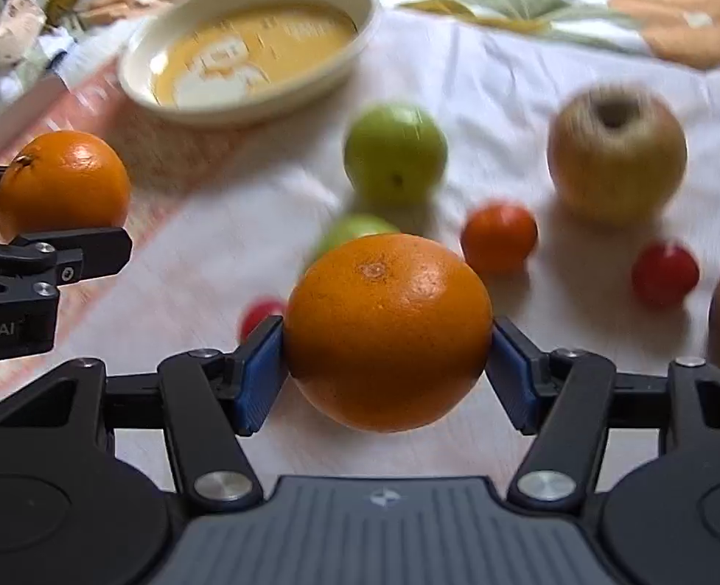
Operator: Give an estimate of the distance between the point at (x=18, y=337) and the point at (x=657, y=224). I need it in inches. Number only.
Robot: 11.2
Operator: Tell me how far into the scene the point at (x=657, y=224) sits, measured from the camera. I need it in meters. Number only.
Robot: 0.259
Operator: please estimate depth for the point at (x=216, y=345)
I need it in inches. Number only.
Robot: 10.2
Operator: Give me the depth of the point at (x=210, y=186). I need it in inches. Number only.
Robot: 12.6
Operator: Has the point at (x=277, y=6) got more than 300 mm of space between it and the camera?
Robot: yes
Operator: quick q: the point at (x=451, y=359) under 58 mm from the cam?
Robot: no
